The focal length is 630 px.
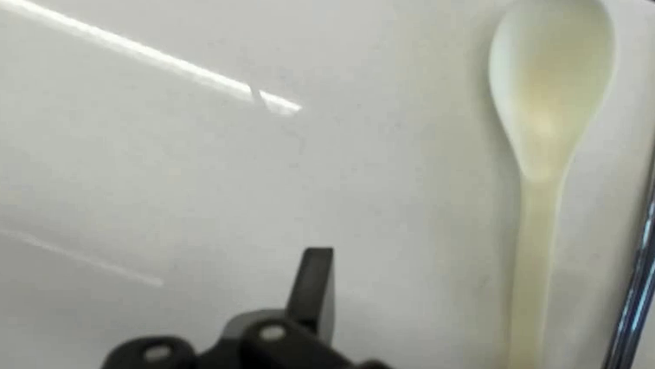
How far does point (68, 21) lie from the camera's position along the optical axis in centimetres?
19.5

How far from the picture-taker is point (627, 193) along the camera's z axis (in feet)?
0.623

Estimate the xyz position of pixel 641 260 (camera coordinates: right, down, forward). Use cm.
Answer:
(9.9, 2.4, 19.2)

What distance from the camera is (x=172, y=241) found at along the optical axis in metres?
0.207

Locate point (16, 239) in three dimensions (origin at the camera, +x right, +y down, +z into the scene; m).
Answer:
(-0.099, 0.018, 0.212)

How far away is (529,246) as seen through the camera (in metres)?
0.195

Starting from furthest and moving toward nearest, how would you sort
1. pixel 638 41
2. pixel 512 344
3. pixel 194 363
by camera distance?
1. pixel 512 344
2. pixel 638 41
3. pixel 194 363

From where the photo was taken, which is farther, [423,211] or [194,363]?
[423,211]

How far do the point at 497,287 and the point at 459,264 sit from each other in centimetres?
1.5

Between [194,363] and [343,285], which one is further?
[343,285]

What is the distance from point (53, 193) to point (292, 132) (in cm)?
7.8

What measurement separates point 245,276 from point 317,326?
0.085 meters

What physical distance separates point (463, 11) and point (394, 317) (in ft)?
0.321

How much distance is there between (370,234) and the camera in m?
0.201

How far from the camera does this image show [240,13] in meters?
0.190

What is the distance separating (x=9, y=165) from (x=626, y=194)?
19.1 centimetres

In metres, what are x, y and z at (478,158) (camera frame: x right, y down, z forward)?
(0.046, -0.008, 0.192)

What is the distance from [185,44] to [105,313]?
9.2 cm

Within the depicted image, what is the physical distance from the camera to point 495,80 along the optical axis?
7.18 inches

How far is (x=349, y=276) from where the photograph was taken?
0.204 metres

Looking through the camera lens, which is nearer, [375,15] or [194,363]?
[194,363]

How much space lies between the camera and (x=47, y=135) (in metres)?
0.203

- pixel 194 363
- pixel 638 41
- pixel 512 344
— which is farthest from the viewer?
pixel 512 344
